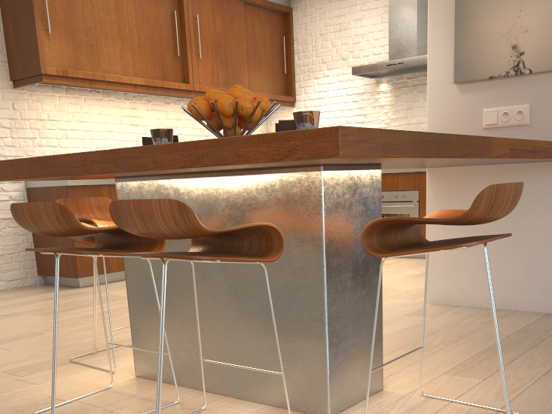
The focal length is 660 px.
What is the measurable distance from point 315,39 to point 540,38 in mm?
4441

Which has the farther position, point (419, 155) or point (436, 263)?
point (436, 263)

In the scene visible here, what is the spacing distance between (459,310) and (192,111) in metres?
2.22

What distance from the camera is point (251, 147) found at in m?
1.77

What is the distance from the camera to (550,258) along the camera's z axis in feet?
12.2

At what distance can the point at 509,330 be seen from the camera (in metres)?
3.34

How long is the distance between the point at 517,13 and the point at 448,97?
0.55m

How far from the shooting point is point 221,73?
7224 millimetres

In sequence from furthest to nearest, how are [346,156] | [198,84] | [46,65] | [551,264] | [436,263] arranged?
[198,84], [46,65], [436,263], [551,264], [346,156]

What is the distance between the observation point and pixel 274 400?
2.30 meters

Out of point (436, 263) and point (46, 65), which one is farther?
point (46, 65)

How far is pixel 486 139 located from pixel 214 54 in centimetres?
518

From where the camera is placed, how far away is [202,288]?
2493 millimetres

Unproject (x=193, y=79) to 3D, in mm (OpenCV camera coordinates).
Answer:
(-799, -1212, 6864)

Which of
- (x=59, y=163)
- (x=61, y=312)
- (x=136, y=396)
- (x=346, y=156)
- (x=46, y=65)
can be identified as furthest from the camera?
(x=46, y=65)

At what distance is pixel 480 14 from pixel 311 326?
2.48 m

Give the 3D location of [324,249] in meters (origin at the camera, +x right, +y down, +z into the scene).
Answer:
(0.16, 0.14, 2.14)

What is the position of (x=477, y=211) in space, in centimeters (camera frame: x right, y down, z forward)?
(56, 1, 184)

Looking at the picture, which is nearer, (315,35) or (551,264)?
(551,264)

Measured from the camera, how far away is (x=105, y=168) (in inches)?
84.9

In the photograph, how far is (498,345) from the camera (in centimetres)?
196

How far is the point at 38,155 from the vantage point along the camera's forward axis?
5991 millimetres

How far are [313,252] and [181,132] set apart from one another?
211 inches
